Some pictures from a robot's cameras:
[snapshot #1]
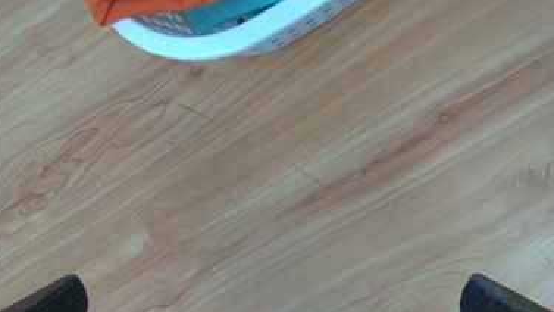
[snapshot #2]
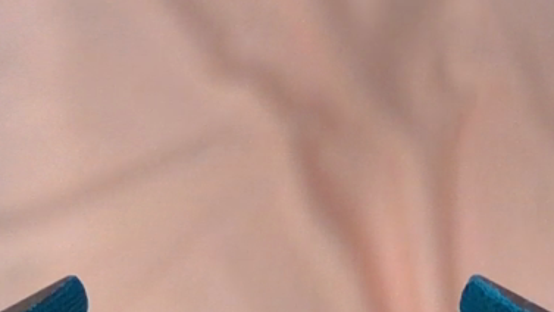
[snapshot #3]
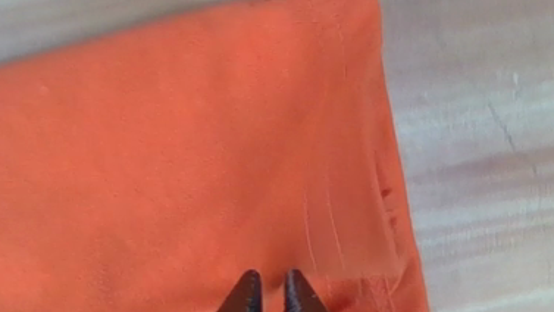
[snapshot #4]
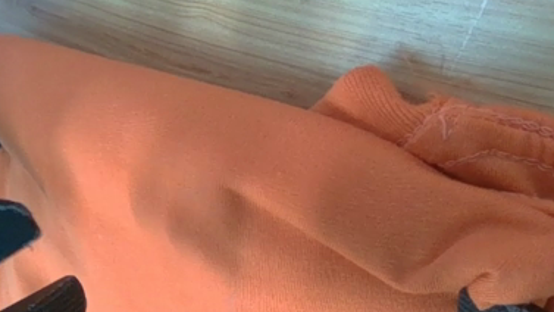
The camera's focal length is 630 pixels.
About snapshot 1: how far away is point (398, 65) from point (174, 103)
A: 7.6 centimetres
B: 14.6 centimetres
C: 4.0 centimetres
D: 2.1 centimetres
B
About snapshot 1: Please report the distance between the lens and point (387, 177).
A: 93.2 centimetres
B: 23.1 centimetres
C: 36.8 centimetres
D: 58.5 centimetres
C
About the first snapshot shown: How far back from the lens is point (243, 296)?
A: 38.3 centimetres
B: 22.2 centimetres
A
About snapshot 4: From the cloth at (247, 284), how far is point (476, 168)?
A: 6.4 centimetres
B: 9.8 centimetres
A
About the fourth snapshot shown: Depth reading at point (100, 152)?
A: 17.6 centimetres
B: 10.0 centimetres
A
